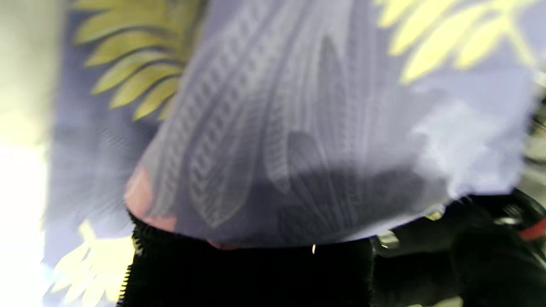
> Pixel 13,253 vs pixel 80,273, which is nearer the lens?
pixel 13,253
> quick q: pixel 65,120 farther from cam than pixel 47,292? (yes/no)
no
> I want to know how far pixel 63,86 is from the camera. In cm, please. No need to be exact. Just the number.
8
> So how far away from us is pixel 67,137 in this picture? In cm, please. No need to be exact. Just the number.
9
